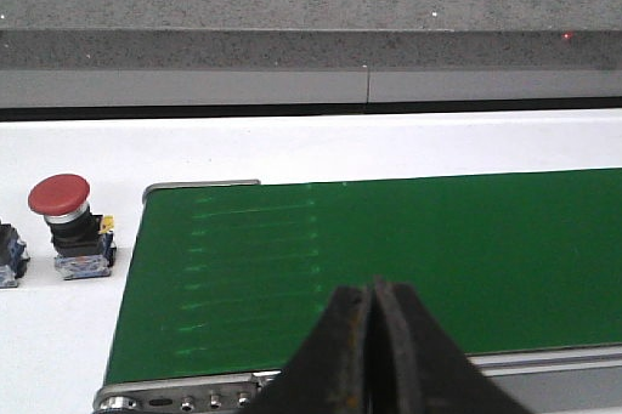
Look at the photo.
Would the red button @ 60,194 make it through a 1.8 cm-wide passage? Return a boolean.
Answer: False
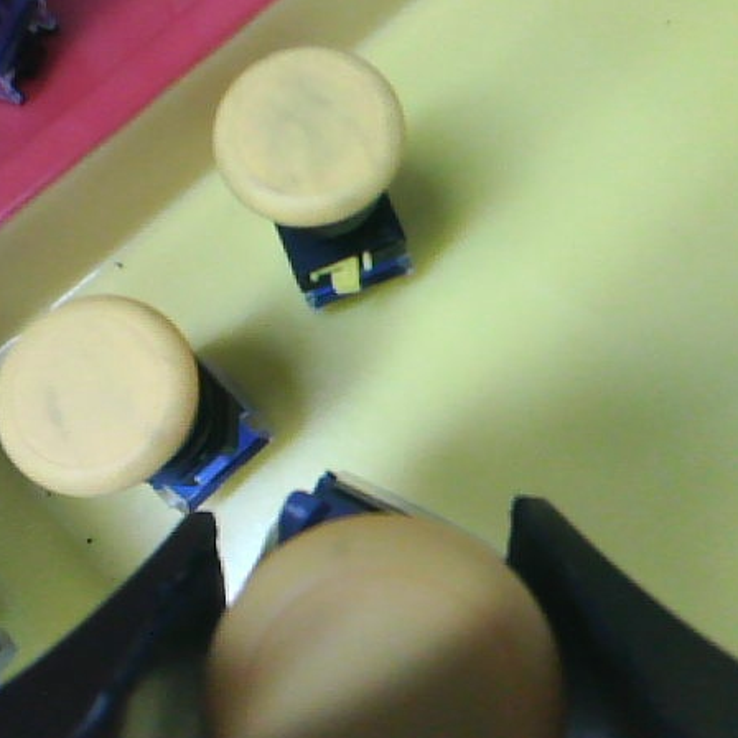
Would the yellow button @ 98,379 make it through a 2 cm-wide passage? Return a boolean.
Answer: False
